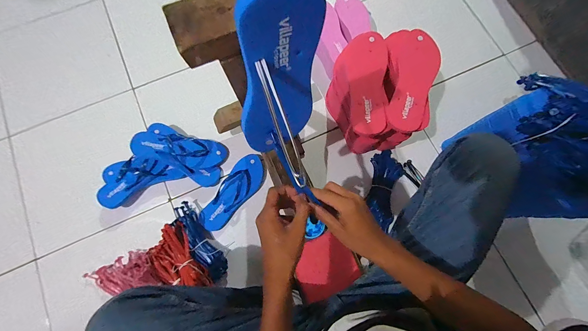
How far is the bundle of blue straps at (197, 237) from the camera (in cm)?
68.0
